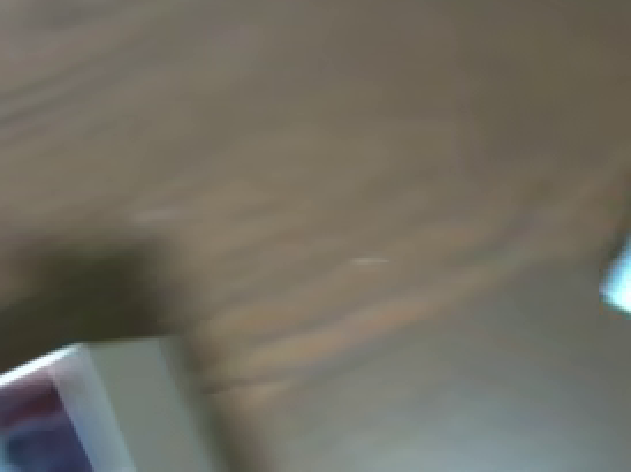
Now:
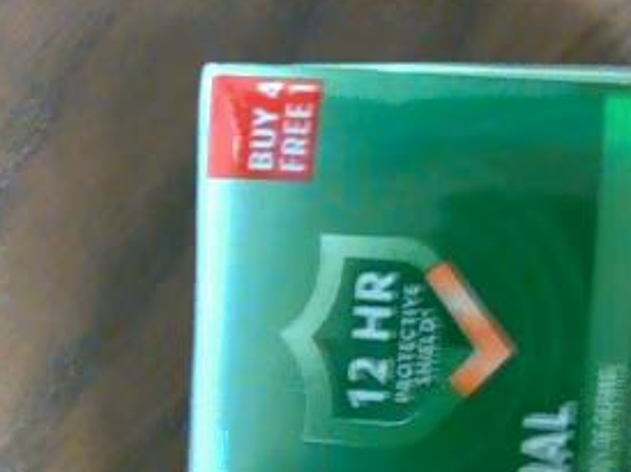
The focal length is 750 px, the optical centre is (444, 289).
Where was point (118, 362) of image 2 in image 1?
[607, 203]
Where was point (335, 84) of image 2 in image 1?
out of view
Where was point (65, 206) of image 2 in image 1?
[604, 155]
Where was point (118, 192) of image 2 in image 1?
[621, 155]
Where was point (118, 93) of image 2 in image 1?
[628, 127]
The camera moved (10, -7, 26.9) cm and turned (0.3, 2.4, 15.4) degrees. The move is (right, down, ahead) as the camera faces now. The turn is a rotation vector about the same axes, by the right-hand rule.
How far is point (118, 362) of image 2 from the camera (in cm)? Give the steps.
Match in image 1: (607, 203)
Lens distortion: small
With the camera's turn undone = (607, 203) rotated by (-0.3, -2.4, -15.4) degrees = (547, 172)
Parallax in x = 547 − 118 = 429 px
Pixels from centre = 547 − 444 = 103 px
Depth = (focal length × move right − pixels from centre × move ahead) / parallax = (750 × 10 − 103 × 26.9) / 429 = (7500 − 2770.7) / 429 = 4729.3 / 429 = 11.0 cm
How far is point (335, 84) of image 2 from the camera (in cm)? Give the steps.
Match in image 1: out of view, so can't triangulate
Depth ≈ 7.6 cm
